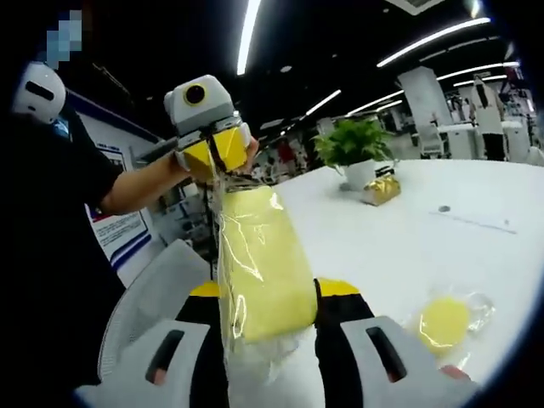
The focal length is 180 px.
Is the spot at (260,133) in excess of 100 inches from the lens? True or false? true
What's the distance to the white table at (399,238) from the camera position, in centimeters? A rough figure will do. roughly 33 centimeters
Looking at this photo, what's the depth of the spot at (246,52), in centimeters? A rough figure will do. roughly 186 centimeters
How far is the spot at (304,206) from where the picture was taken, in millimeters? roughly 831 millimeters
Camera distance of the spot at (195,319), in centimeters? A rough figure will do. roughly 6 centimeters
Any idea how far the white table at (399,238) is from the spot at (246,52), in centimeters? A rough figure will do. roughly 273 centimeters
